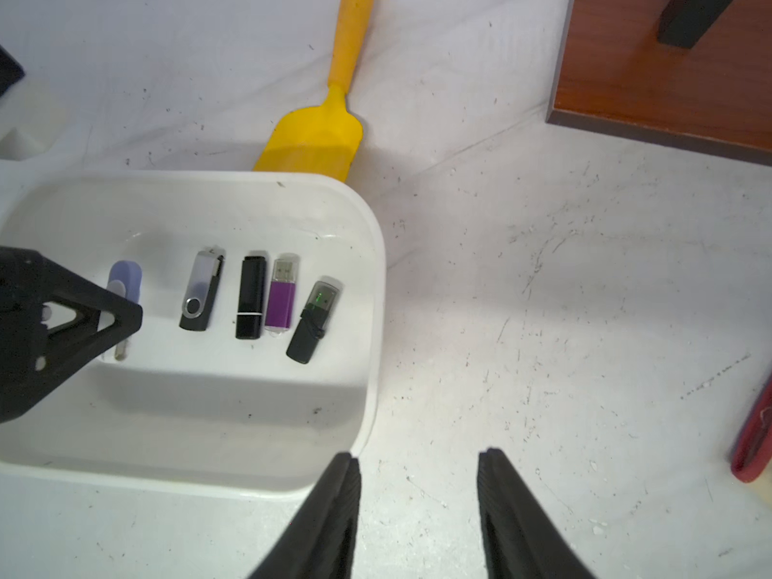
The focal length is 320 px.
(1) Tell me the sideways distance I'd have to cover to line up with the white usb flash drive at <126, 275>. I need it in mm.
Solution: From here, 196mm to the left.
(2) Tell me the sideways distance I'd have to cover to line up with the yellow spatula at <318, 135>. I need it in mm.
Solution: From here, 77mm to the left.
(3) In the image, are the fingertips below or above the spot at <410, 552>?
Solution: In the image, the fingertips are above the spot at <410, 552>.
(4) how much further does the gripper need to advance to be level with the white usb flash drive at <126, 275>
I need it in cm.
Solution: About 13.3cm, forward only.
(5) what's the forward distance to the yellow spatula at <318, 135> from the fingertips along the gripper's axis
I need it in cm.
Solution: The yellow spatula at <318, 135>: 21.0cm.
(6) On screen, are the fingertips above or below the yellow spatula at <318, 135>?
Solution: In the photo, the fingertips are below the yellow spatula at <318, 135>.
